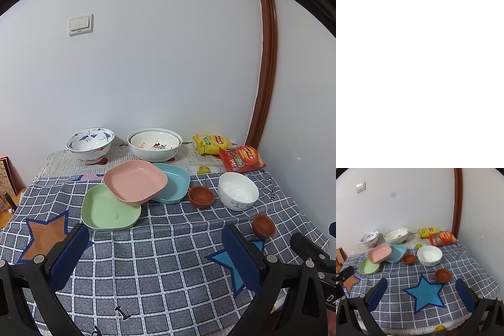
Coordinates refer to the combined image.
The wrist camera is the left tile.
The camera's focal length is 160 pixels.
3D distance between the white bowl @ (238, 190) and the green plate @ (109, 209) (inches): 14.3
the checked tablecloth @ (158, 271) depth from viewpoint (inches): 10.0
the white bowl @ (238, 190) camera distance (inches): 17.2
